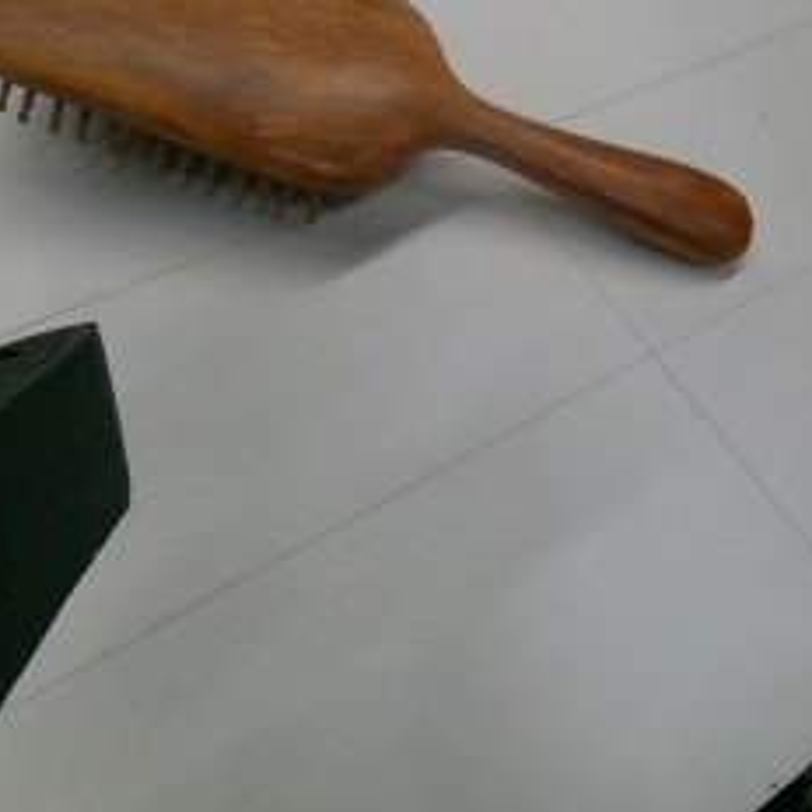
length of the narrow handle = 4.0 inches
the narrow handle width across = 0.8 inches
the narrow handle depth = 9.1 inches
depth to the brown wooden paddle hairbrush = 8.1 inches
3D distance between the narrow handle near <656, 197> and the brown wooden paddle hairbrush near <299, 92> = 4.3 inches
